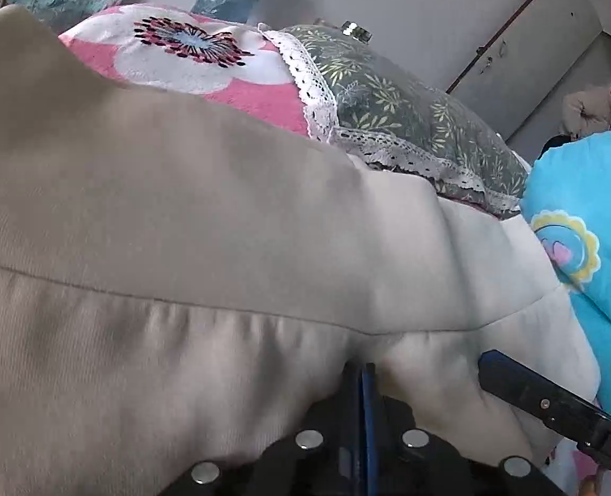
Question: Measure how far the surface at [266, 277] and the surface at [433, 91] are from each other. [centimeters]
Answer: 41.7

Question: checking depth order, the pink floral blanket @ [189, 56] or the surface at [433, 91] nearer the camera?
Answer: pink floral blanket @ [189, 56]

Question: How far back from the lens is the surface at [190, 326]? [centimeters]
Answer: 7.8

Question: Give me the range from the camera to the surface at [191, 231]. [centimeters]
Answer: 9.0

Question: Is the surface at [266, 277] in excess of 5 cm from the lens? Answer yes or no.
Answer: yes

